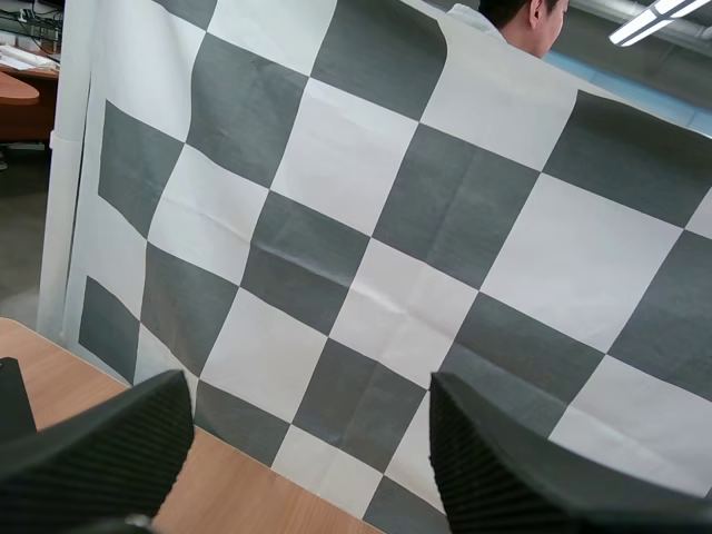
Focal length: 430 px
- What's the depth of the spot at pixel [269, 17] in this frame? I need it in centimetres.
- Around 55.6 cm.
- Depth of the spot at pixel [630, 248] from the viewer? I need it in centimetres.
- It's roughly 47.3 cm from the lens.
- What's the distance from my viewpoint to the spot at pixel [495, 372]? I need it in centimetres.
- Approximately 54.7 cm.
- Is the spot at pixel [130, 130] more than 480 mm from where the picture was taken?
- yes
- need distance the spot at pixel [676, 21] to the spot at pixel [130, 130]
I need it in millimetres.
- The distance is about 4903 mm.
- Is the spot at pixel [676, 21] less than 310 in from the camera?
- yes
